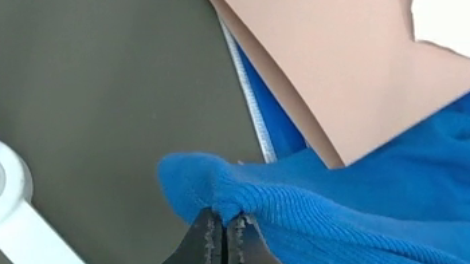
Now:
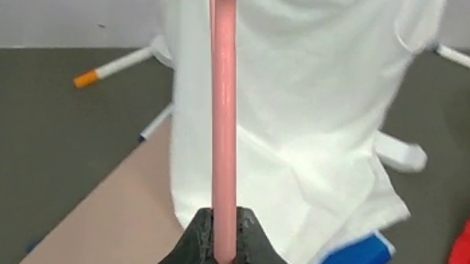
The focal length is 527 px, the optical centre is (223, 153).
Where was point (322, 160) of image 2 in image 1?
out of view
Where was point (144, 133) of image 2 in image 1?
out of view
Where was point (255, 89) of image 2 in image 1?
out of view
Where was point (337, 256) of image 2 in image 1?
out of view
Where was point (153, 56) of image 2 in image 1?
out of view
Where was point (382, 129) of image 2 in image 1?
out of view
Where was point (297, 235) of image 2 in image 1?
out of view
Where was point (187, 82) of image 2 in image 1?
out of view
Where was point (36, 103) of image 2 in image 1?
out of view
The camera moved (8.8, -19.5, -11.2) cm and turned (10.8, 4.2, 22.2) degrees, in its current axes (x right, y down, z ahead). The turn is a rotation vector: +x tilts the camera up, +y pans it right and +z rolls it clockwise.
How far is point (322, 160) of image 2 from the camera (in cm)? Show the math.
Match in image 1: out of view, so can't triangulate
Depth ≈ 59.6 cm
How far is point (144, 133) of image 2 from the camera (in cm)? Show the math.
Match in image 1: out of view, so can't triangulate
Depth ≈ 63.6 cm
